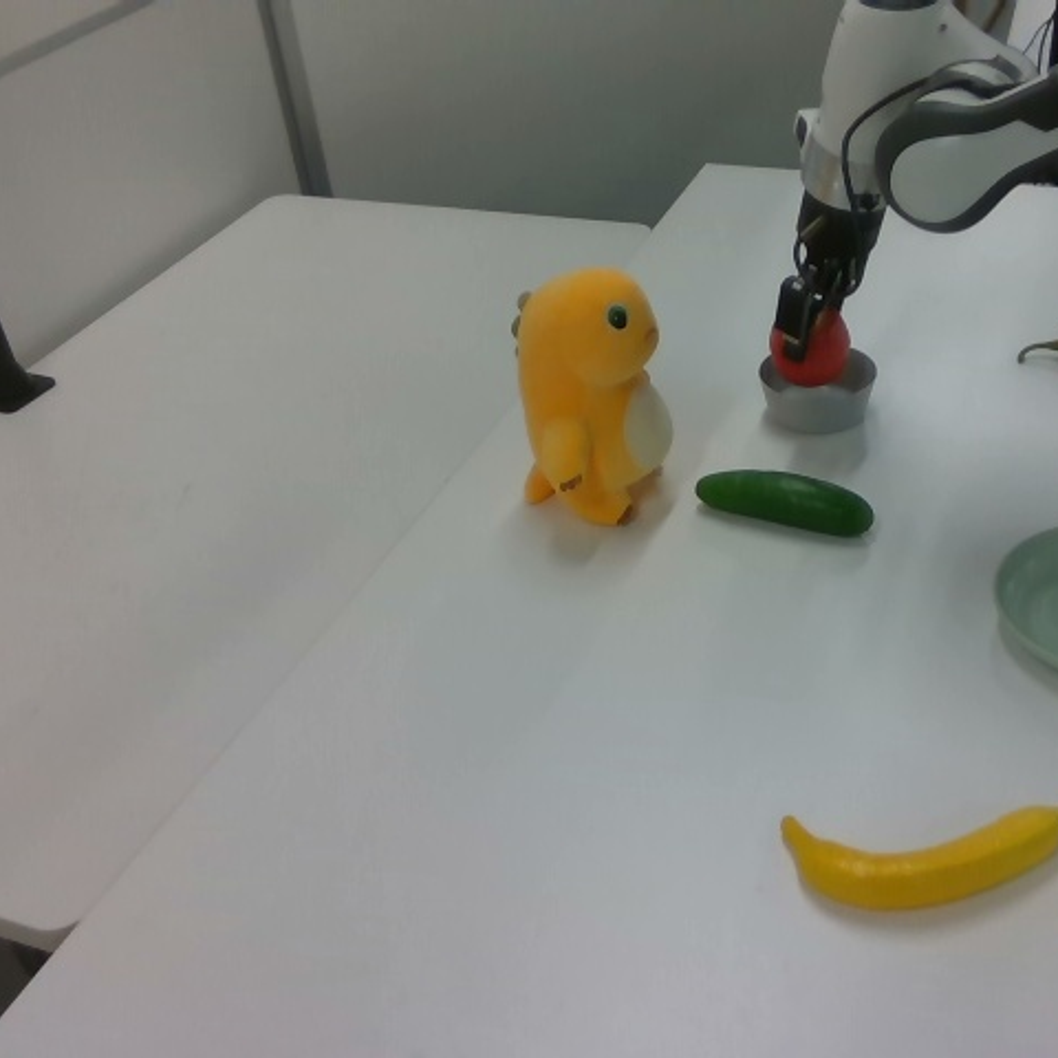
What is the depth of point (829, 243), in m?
1.20
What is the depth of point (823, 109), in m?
1.13
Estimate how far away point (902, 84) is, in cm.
107.3
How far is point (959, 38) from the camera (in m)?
1.05
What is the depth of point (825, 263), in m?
1.22
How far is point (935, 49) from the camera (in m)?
1.06
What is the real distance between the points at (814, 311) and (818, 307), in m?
0.006
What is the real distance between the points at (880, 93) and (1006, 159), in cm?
14.1
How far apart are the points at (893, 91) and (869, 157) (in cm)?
6.2
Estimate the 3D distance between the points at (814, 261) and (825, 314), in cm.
12.6
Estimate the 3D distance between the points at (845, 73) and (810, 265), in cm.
19.0
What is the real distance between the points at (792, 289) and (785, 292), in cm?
0.8
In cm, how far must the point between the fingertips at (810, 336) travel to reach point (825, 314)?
3.3
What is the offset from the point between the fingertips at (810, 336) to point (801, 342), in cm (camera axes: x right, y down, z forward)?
-1.4, 1.2, -4.0
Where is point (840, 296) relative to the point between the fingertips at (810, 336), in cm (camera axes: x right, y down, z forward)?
2.9, -3.7, -1.0
